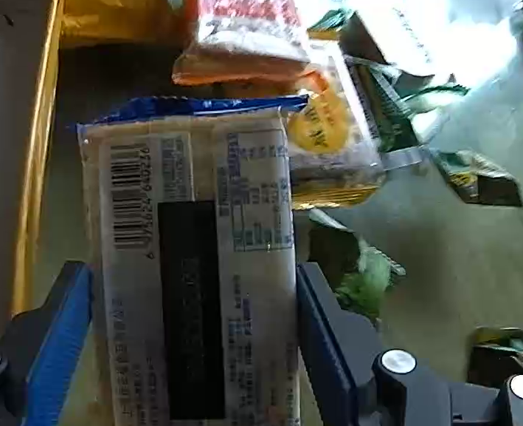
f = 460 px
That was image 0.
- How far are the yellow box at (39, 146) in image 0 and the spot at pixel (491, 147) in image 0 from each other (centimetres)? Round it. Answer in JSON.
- {"result_cm": 34}
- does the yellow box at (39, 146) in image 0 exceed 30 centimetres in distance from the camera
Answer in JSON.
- {"result": false}
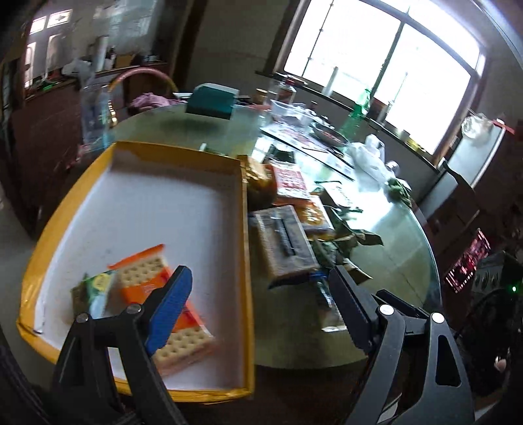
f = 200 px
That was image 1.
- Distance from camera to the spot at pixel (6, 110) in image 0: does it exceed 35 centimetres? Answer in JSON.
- {"result": false}
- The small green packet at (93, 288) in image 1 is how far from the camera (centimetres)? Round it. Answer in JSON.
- {"result_cm": 12}
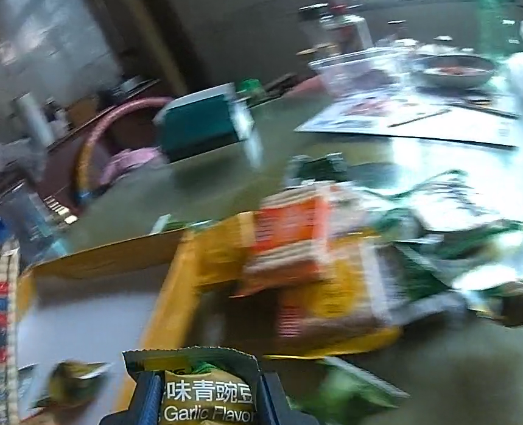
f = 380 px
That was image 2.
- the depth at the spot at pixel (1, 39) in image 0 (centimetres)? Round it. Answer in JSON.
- {"result_cm": 17}
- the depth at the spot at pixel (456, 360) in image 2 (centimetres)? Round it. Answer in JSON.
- {"result_cm": 21}
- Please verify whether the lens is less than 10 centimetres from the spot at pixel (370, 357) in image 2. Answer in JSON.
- {"result": false}
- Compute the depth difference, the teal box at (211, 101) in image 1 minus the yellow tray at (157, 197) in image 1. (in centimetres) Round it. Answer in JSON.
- {"result_cm": 24}
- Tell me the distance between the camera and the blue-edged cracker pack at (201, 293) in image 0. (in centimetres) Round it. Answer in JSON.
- {"result_cm": 11}
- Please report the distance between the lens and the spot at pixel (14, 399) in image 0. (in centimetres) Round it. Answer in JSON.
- {"result_cm": 7}
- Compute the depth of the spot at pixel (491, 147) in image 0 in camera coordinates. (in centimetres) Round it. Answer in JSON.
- {"result_cm": 35}
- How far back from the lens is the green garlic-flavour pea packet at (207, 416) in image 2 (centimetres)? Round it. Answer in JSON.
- {"result_cm": 9}
